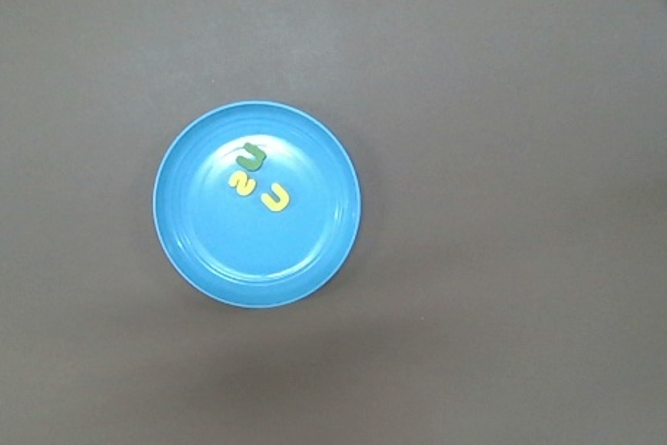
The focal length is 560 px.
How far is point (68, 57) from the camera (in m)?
0.53
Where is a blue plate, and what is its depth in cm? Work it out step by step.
Location: (257, 260)
Endpoints: (163, 158), (349, 251)
Apparent size = √((349 − 163)² + (251 − 158)²) = 208 px
Actual size ≈ 19.7 cm
Distance = focal length × actual size ÷ apparent size = 560 × 19.7 ÷ 208 = 53.0 cm
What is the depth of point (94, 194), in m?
0.55
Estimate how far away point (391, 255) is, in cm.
56.9
